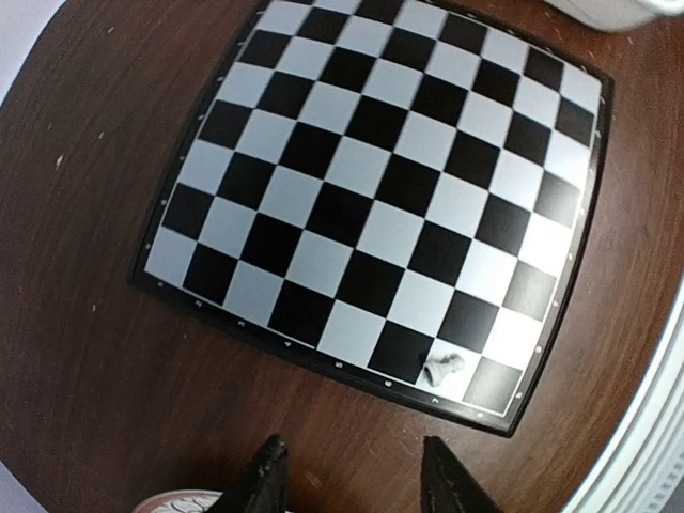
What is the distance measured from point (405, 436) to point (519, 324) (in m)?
0.105

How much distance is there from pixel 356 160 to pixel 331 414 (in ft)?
0.533

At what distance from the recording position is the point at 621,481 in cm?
20.8

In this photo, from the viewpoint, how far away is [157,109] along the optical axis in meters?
0.238

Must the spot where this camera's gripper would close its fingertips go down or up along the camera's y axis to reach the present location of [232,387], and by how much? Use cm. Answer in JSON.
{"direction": "down", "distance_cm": 2.9}

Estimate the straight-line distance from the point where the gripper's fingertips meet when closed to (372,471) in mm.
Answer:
157

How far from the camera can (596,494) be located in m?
0.210

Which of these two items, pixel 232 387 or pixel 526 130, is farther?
pixel 232 387

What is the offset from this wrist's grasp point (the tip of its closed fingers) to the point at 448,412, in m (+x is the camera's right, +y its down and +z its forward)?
(0.059, 0.036, 0.112)

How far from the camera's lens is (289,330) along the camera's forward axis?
21.2cm

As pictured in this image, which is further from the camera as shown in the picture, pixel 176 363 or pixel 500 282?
pixel 176 363

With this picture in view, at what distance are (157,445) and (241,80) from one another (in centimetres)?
27.9

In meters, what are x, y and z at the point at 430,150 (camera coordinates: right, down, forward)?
(0.048, -0.072, 0.210)

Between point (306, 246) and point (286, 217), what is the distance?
21 mm

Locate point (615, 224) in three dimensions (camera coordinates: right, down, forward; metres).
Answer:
(0.195, -0.032, 0.217)

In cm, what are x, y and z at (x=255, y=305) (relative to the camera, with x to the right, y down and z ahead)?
(-5.8, 2.3, 21.3)

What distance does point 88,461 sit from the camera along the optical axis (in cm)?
23.5

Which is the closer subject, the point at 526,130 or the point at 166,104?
the point at 526,130

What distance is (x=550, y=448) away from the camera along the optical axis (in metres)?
0.215

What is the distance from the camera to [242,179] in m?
0.215

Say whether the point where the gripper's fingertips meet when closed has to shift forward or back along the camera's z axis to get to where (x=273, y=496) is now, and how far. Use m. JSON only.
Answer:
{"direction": "back", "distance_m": 0.018}

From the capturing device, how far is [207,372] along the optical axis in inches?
9.05

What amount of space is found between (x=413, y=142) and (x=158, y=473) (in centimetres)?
31.2

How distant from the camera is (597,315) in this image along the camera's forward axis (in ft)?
0.710

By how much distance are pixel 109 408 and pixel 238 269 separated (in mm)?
174
